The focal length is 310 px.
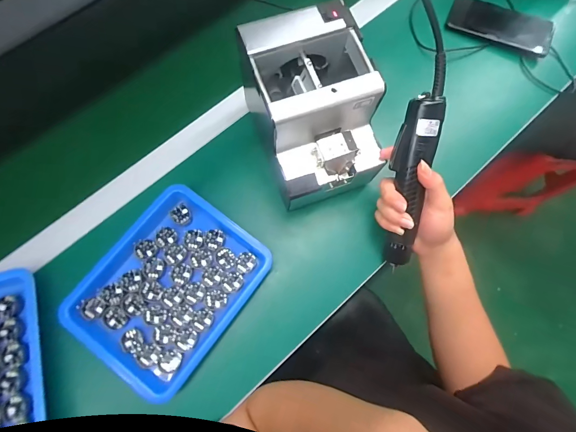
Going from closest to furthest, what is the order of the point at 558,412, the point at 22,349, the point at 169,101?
1. the point at 558,412
2. the point at 22,349
3. the point at 169,101

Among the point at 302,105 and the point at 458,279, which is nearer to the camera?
the point at 302,105

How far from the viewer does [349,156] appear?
1.167 ft

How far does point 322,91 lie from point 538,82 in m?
0.410

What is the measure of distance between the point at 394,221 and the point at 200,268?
0.249 meters

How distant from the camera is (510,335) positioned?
117.2 centimetres

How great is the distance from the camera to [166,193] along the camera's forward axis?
402 millimetres

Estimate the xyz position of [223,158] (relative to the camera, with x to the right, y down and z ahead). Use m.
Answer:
(-0.094, -0.084, 0.449)

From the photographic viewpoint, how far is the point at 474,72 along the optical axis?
1.703 ft

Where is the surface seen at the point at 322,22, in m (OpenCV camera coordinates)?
(0.037, -0.207, 0.332)

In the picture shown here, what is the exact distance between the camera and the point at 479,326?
381 mm

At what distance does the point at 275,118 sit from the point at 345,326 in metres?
0.398

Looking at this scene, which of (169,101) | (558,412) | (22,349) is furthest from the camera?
(169,101)

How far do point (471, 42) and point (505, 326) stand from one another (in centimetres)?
111.9

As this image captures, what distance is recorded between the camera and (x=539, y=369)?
1078mm

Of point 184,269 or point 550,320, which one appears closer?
point 184,269

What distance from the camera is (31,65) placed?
547 millimetres

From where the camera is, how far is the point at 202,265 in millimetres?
400

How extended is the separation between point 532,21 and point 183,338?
0.717 metres

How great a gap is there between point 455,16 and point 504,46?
3.65 inches

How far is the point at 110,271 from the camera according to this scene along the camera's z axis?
0.392 metres

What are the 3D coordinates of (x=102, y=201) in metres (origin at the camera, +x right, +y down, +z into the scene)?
(-0.259, -0.020, 0.432)

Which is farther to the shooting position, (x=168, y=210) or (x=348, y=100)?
(x=168, y=210)
